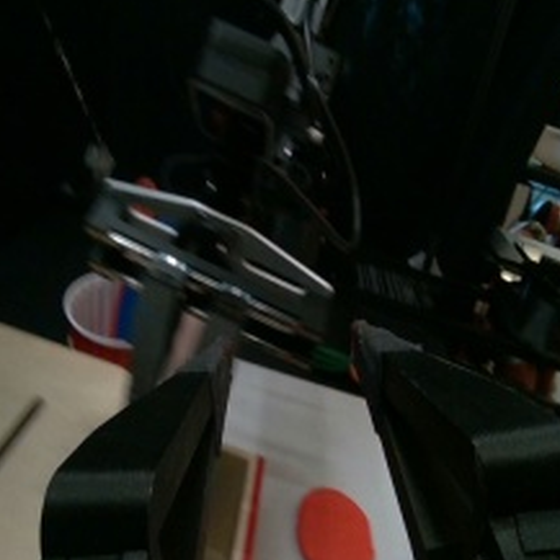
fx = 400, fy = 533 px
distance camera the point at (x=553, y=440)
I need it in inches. 2.9
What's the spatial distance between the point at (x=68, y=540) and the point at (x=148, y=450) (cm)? 1.7
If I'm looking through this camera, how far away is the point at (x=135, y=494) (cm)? 7.0
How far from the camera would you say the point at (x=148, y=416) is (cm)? 9.1
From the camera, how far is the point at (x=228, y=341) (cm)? 14.2
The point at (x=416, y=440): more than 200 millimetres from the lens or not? no
